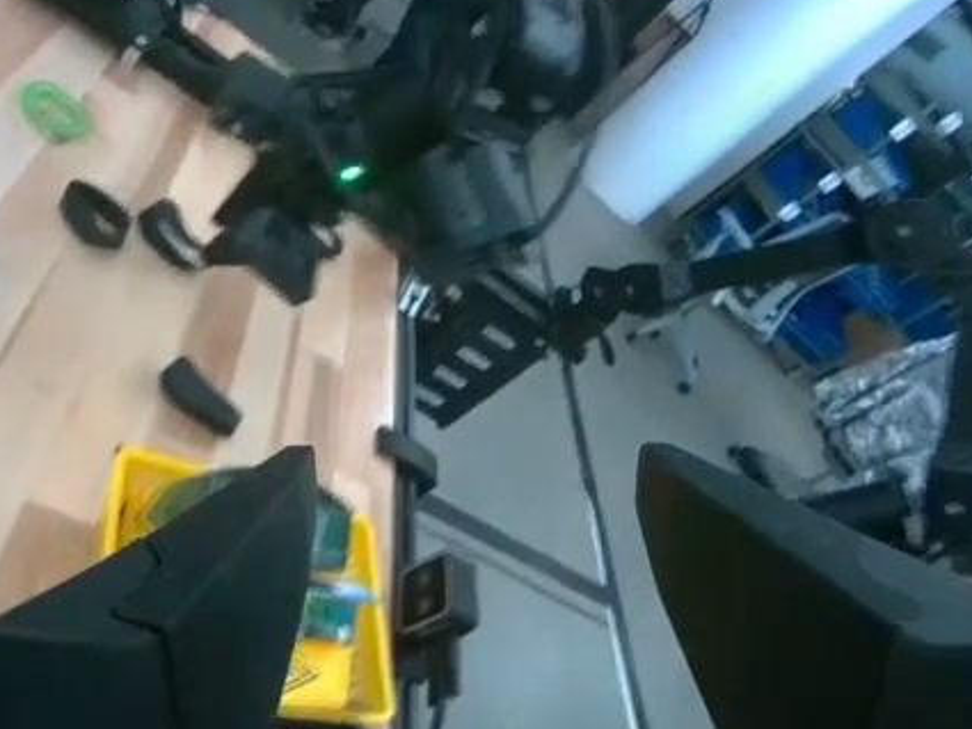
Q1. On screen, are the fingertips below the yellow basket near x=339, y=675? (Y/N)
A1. N.

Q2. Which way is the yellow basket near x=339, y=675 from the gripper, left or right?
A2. Left.

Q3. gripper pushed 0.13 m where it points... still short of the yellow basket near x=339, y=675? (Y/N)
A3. Y.

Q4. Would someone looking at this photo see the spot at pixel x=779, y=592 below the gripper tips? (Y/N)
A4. Y.

